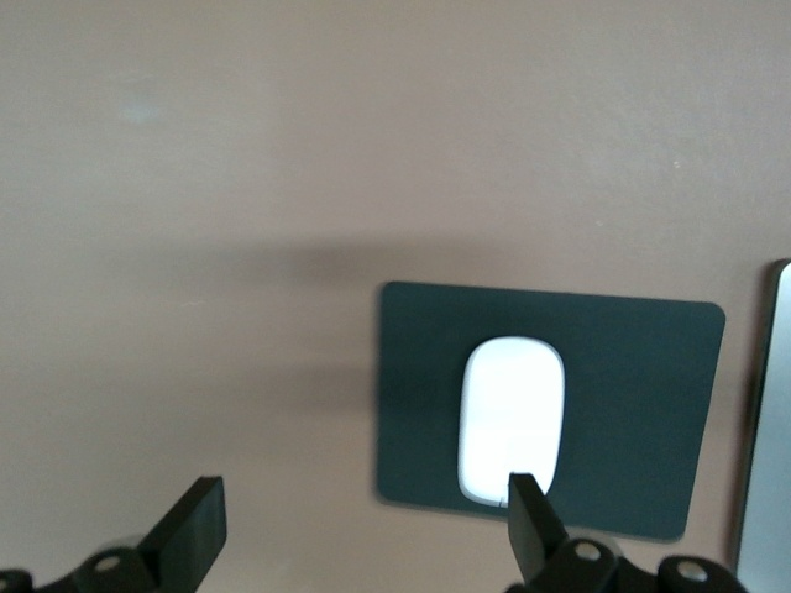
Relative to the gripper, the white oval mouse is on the right.
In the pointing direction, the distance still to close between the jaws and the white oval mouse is 12.9 centimeters.
